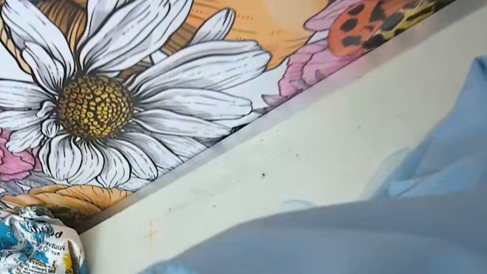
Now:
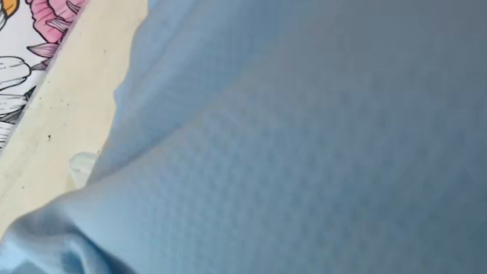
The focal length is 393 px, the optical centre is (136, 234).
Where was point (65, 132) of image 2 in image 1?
[285, 177]
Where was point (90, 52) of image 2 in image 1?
[339, 122]
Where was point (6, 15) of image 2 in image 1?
[265, 69]
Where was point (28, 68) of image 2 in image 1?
[251, 109]
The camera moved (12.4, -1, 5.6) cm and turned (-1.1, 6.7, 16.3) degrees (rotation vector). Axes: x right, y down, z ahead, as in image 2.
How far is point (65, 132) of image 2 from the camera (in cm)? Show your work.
Same point in image 1: (285, 177)
Lens distortion: small, but non-square pixels can throw off triangulation
Depth ≈ 29.7 cm
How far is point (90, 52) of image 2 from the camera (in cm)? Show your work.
Same point in image 1: (339, 122)
Lens distortion: small, but non-square pixels can throw off triangulation
Depth ≈ 26.5 cm
